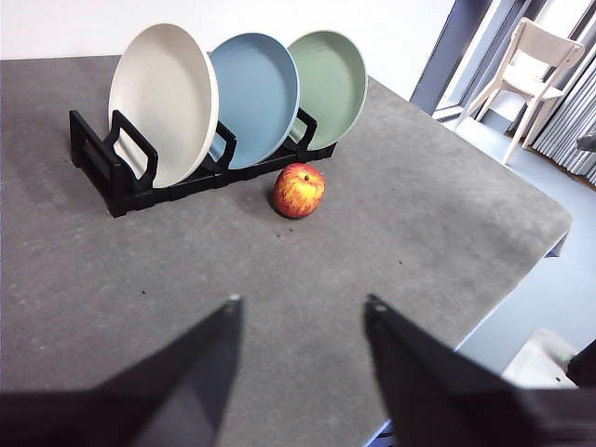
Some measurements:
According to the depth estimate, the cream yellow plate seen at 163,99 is five hundred sixty-one millimetres from the camera.
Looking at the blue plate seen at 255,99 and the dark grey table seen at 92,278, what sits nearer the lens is the dark grey table.
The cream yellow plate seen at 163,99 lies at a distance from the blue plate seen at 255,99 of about one hundred thirty millimetres.
